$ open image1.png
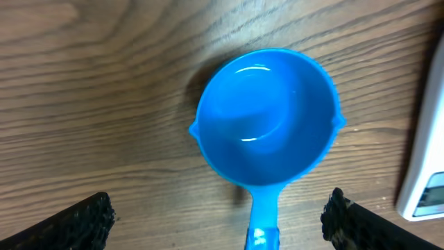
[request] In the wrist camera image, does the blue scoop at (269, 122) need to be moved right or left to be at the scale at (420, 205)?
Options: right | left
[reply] right
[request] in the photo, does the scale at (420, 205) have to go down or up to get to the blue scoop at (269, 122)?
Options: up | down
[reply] up
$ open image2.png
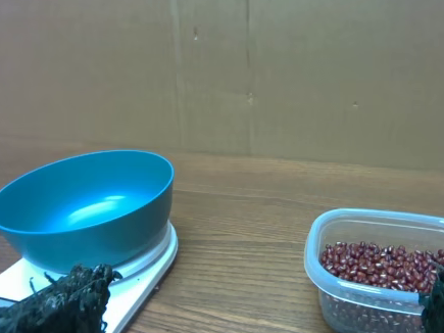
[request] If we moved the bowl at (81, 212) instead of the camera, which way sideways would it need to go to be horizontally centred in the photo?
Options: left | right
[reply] right
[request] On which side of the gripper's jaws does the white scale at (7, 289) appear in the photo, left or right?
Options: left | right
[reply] left
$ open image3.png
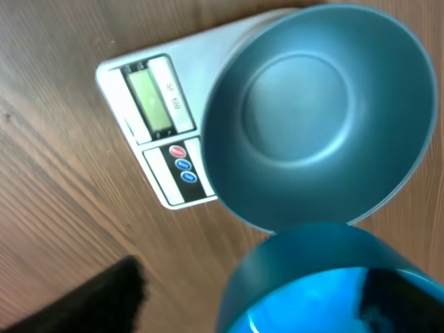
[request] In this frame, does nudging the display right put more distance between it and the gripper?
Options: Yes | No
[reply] No
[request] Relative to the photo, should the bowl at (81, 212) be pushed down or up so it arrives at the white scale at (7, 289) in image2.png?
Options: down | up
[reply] down
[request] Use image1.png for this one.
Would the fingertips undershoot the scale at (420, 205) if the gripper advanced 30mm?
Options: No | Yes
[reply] Yes
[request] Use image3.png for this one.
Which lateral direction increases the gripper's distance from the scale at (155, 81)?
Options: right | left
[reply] right
